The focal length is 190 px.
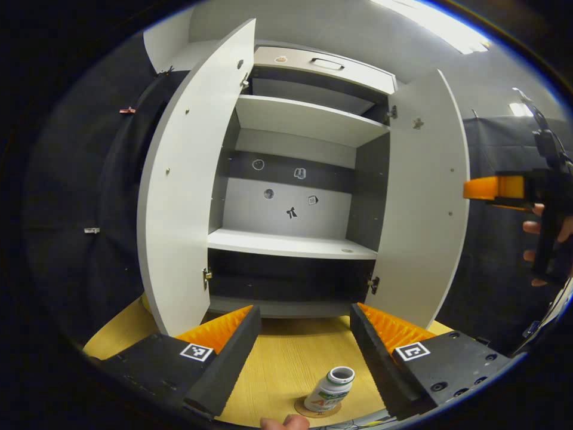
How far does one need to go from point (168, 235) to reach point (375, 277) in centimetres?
53.0

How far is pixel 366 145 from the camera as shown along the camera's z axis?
66.6 cm

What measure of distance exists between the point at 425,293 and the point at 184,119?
0.554 metres

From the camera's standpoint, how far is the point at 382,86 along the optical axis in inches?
17.89

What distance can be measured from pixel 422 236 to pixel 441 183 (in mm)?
139

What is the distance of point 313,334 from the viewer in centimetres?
52.3

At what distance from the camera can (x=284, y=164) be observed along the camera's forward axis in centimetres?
72.3

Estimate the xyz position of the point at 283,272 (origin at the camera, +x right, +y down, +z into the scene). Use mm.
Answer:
(-16, 251, 712)

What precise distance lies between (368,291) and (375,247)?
0.159m

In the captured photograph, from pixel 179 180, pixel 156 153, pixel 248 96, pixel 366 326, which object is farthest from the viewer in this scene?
pixel 248 96

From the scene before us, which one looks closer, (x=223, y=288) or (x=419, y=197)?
(x=419, y=197)

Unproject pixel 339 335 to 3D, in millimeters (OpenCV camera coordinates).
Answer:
(170, 471, 516)

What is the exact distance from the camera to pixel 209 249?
1.577 ft

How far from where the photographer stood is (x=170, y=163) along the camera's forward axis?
0.210m

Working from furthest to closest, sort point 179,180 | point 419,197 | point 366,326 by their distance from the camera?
point 419,197, point 179,180, point 366,326

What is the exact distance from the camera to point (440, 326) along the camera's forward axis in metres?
0.426

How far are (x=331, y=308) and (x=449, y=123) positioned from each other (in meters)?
0.638

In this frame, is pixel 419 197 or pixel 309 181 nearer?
pixel 419 197

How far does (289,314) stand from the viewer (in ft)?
1.481

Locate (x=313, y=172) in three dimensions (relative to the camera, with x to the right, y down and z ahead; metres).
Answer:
(0.106, -0.195, 0.740)

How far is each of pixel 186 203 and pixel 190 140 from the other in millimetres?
118

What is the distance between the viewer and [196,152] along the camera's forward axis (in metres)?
0.291

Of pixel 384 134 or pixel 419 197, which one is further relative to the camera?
pixel 384 134
